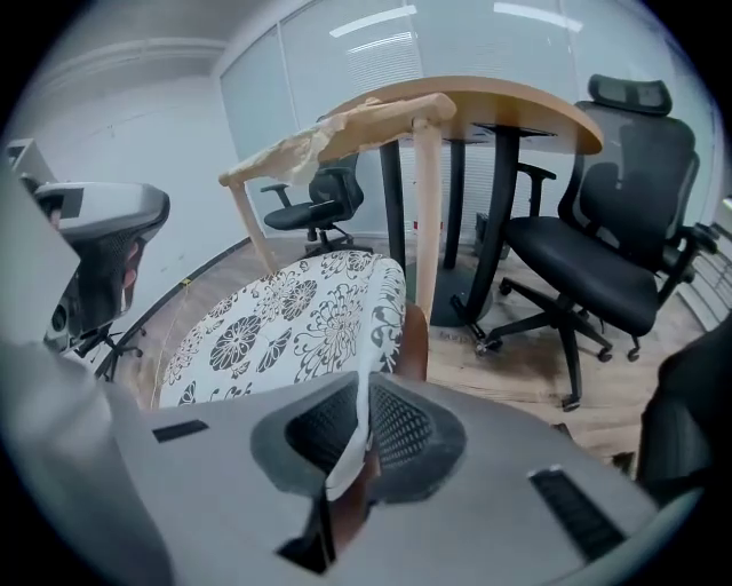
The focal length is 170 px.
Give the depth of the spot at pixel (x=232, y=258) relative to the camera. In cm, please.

180.8

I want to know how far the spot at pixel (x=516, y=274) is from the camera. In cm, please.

88.5

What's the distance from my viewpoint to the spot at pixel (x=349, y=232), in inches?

64.3

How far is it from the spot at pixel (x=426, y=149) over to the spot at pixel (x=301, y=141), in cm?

19.3

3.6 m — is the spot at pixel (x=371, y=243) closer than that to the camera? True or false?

true

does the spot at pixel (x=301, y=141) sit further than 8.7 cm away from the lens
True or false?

true

